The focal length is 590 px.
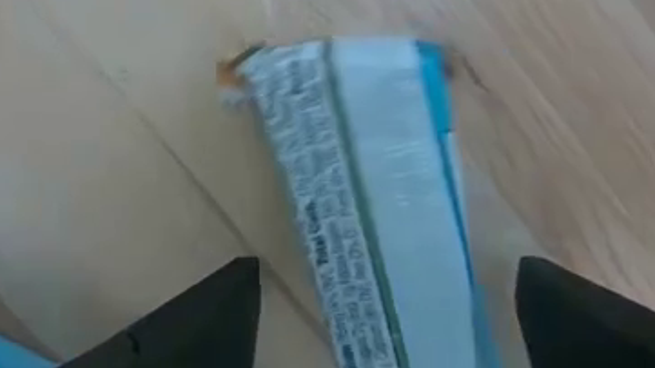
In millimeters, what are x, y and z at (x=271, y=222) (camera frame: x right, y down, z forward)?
(-11, 7, 114)

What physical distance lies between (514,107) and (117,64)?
76 mm

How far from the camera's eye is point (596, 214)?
117 mm

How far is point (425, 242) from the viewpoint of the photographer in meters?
0.10

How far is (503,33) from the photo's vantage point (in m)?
0.11

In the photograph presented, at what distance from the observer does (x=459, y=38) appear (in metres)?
0.11

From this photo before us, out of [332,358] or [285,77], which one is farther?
[332,358]

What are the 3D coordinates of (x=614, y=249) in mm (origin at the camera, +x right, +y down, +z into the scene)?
(58, 13, 118)

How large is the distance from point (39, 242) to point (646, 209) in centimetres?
12.0

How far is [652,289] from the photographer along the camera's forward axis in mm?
119

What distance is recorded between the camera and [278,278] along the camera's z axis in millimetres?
115

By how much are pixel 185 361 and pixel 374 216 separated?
1.59 inches

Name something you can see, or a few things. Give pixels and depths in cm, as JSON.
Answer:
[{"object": "blue bar", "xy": [380, 267], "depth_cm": 9.9}]

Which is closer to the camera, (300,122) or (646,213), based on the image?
(300,122)

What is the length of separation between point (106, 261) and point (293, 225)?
0.04m

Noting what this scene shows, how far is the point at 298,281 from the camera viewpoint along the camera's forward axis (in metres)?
0.12

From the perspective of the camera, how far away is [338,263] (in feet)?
0.32
